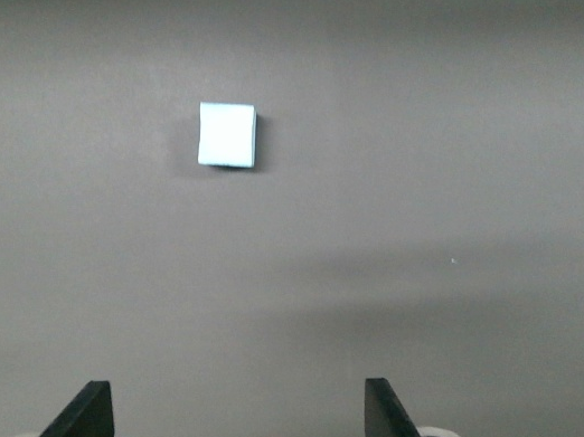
end effector tip to the pale blue block distance - 0.353 m.
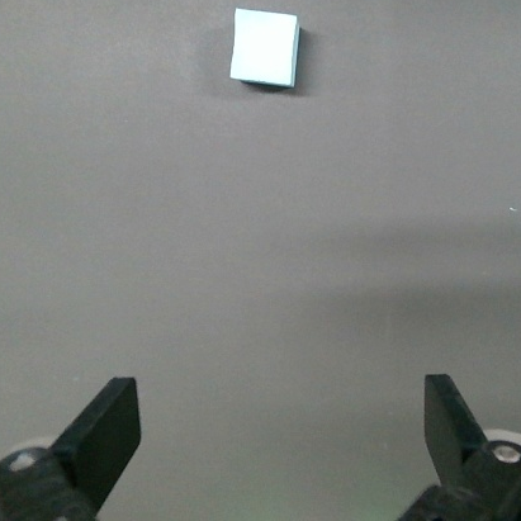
end effector tip to the pale blue block distance - 0.377 m.
